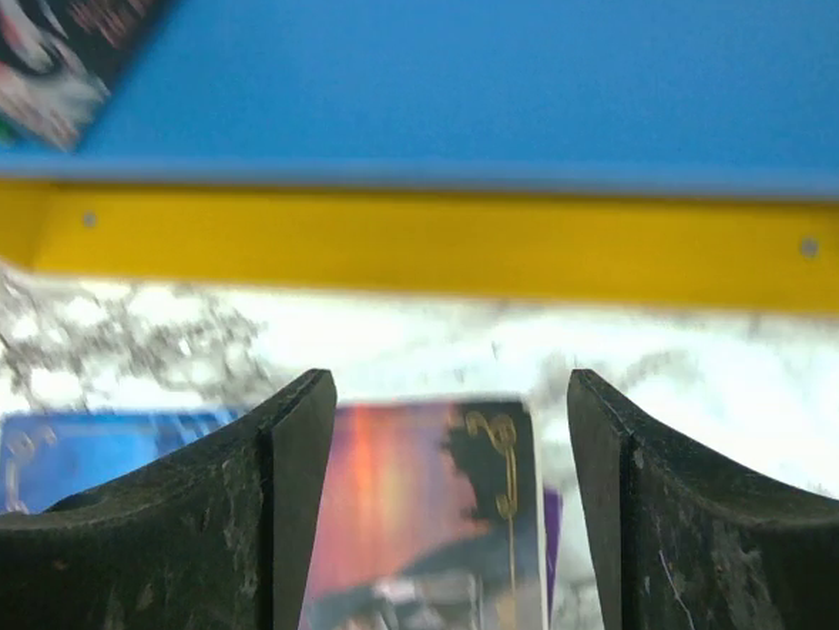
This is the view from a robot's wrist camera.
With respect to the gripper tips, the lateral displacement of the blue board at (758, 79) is 10.5 centimeters right.
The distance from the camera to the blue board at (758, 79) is 21.0 centimeters.
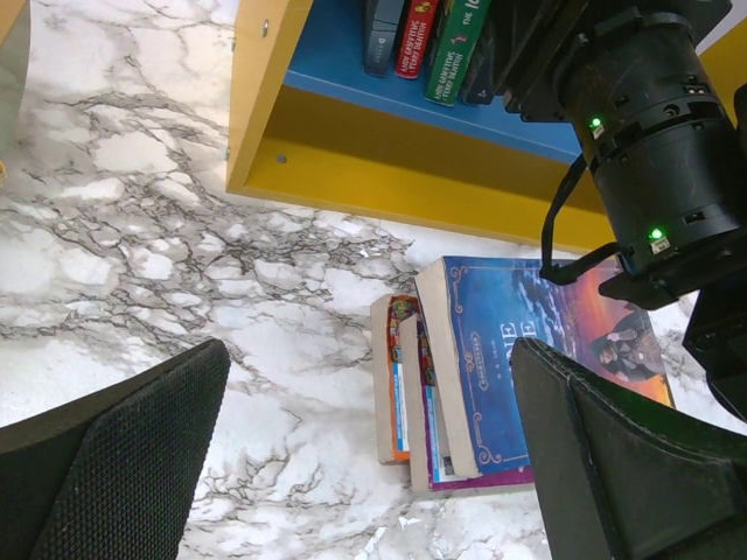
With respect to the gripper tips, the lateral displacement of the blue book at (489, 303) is 7.7 centimeters right.
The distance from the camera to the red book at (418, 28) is 31.4 centimeters.
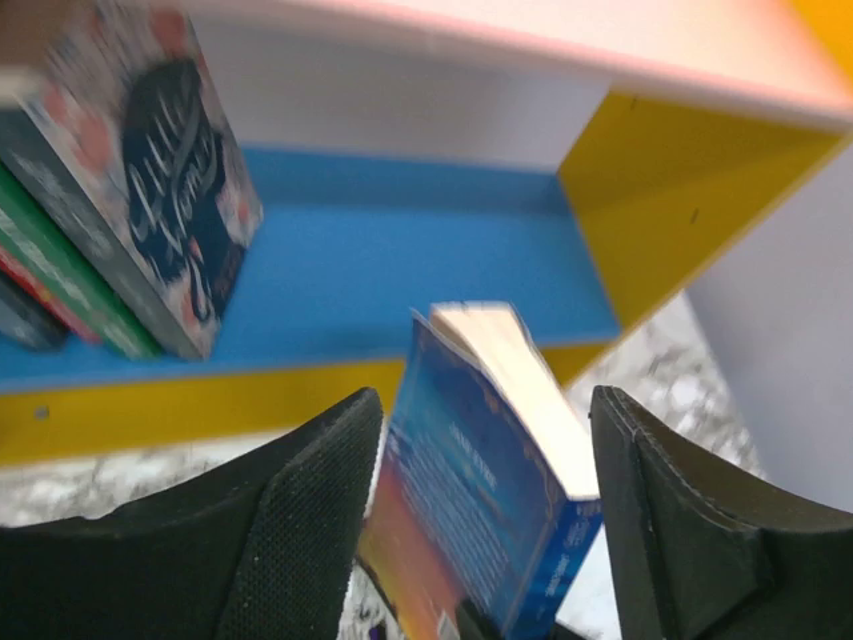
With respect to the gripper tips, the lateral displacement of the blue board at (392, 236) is 9.2 centimeters left.
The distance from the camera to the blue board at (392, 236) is 48.8 centimeters.
